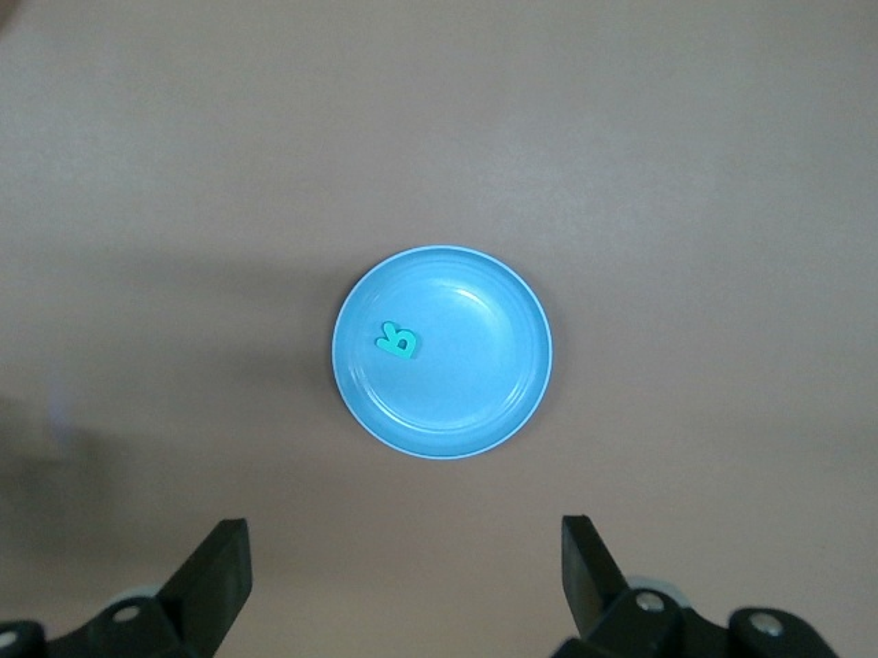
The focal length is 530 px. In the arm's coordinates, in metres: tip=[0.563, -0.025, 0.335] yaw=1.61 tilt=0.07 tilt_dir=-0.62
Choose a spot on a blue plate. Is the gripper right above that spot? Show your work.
Blue plate: pixel (443, 339)
Where the gripper would land: (441, 334)
Offset right in the picture ≈ 0.002 m
Offset up in the picture ≈ -0.004 m
Picture right, in the arm's axes = (cos(yaw), sin(yaw)) = (cos(1.61), sin(1.61)) = (-0.039, 0.999)
Picture up, in the arm's axes = (-sin(yaw), cos(yaw)) = (-0.999, -0.039)
Move = offset right × picture right + offset up × picture up = 0.002 × (-0.039, 0.999) + (-0.004) × (-0.999, -0.039) = (0.004, 0.002) m
Goal = tip + move = (0.563, -0.025) + (0.004, 0.002) = (0.567, -0.023) m
Length of the move = √(0.004² + 0.002²) = 0.004 m
Lined up (within 0.02 m)? 0.004 < 0.02, so yes
